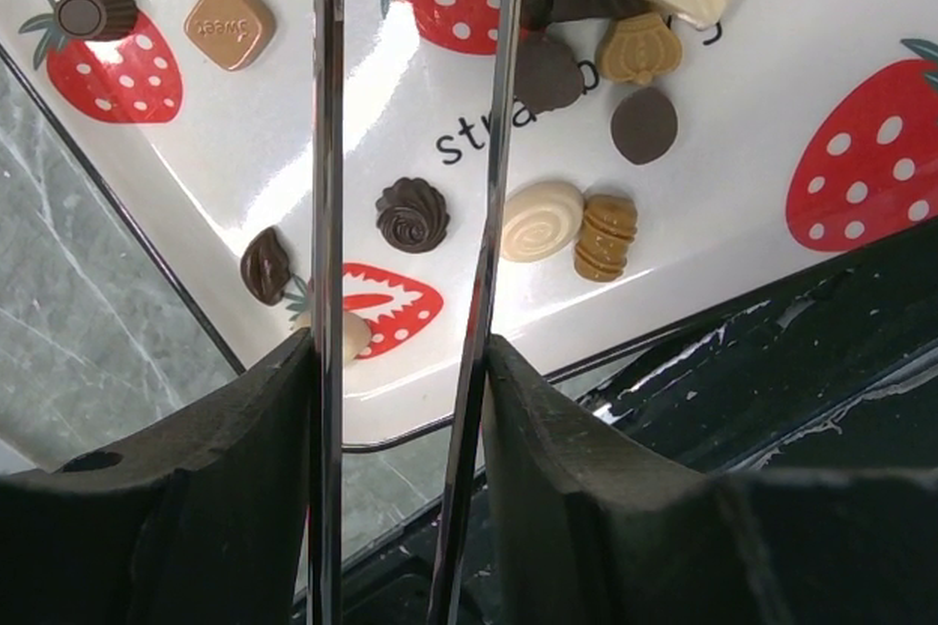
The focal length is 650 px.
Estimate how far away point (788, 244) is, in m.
0.242
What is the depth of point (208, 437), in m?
0.084
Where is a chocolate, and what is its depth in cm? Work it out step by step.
Location: (265, 260)
Endpoints: (252, 242), (280, 299)
Apparent span = sqrt((280 - 252)^2 + (299 - 242)^2) = 64 px
Physical span: about 2.6 cm
Depth = focal length * physical span / apparent span = 650 * 2.6 / 64 = 26.4 cm
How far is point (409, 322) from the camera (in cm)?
27.9
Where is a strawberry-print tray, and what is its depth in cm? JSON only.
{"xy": [875, 72], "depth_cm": 22.0}
